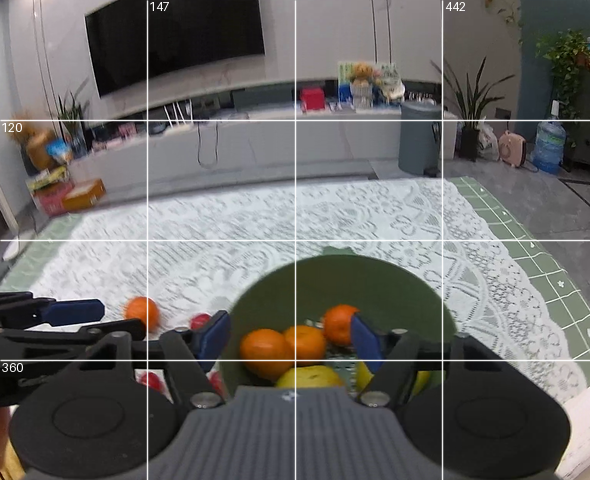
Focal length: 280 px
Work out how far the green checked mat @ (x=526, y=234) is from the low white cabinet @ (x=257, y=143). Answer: approx. 153.7 centimetres
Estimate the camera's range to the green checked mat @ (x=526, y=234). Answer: approx. 41.1 centimetres
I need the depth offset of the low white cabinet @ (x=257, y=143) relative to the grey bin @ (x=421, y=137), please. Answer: approx. 26.0 centimetres
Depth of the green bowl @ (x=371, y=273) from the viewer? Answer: approx. 28.3 centimetres
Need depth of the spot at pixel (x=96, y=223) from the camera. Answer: approx. 58.0 centimetres
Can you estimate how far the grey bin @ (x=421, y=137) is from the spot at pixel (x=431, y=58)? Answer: approx. 73.0 centimetres
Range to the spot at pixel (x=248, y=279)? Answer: approx. 39.3 centimetres
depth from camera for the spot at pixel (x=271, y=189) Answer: approx. 59.9 centimetres
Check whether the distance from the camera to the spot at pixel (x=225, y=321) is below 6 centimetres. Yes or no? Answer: no
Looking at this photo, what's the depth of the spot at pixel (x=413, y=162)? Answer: approx. 153.0 centimetres
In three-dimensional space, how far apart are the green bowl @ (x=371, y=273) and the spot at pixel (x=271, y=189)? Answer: approx. 36.6 centimetres
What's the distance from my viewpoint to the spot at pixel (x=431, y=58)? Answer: approx. 152.3 centimetres
